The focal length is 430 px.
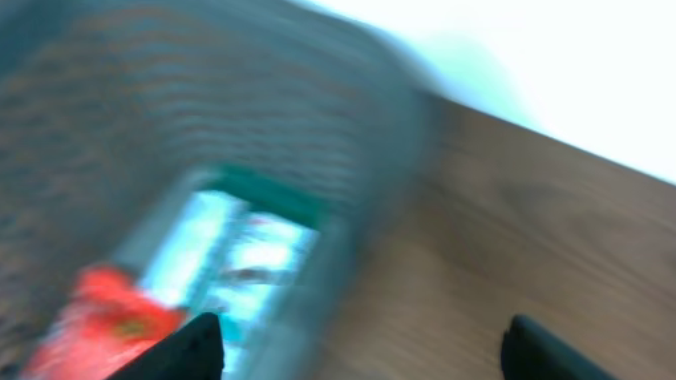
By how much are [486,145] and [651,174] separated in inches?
7.90

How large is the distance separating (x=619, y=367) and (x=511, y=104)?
0.315m

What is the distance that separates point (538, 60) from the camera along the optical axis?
460 millimetres

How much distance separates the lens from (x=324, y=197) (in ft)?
1.510

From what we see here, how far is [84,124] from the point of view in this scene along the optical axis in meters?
0.367

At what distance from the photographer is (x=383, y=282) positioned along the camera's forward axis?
46.9cm

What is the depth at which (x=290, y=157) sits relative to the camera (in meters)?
0.431

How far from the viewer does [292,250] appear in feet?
1.478

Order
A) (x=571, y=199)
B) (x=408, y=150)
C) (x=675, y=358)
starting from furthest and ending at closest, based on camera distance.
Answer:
(x=571, y=199) > (x=675, y=358) > (x=408, y=150)

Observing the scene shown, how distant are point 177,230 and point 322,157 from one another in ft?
0.616

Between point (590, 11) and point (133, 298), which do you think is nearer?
point (590, 11)

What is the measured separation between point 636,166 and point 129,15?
22.25 inches

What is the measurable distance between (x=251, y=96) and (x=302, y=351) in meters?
0.240

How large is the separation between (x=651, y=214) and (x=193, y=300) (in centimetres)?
51.6

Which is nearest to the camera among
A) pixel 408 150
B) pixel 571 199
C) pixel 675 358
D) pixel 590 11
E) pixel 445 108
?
pixel 408 150

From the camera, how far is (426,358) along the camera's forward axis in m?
0.430

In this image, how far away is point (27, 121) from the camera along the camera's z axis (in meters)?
0.329

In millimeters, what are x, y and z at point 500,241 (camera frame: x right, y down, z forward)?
(184, 58, 481)

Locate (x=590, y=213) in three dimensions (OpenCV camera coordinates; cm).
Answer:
(29.5, 2.7, 48.8)

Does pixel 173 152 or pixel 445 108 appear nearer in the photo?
pixel 173 152

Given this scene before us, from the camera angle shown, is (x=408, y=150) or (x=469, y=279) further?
(x=469, y=279)

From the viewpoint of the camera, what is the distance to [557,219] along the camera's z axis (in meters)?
0.488

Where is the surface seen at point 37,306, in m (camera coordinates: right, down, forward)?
(-0.274, 0.106, 0.406)
